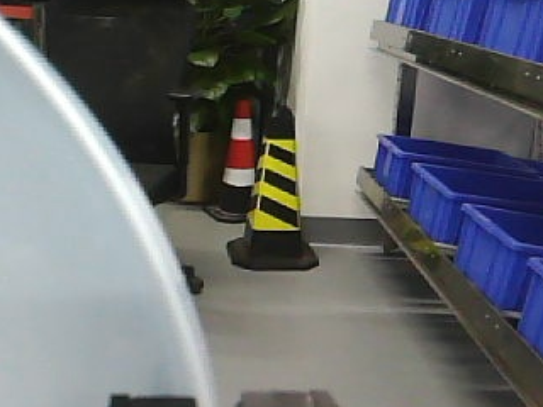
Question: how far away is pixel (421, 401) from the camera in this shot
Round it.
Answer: about 2.3 meters

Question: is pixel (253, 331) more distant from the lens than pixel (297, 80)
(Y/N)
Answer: N

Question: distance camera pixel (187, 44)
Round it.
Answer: about 2.8 meters

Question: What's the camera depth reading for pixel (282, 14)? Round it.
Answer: about 3.8 meters

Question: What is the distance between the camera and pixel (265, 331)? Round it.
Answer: about 2.7 meters

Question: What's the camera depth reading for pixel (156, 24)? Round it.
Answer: about 2.8 meters

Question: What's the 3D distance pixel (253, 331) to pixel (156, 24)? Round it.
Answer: about 1.1 meters

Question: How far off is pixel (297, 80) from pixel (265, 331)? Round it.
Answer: about 1.3 meters

